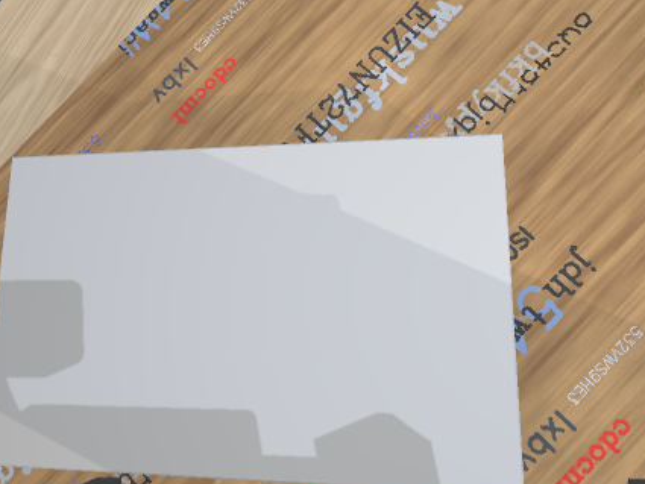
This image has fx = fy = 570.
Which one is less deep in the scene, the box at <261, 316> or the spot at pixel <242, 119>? box at <261, 316>
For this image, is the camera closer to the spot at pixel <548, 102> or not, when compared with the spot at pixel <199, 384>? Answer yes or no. No
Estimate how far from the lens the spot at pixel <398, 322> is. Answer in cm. 21.8
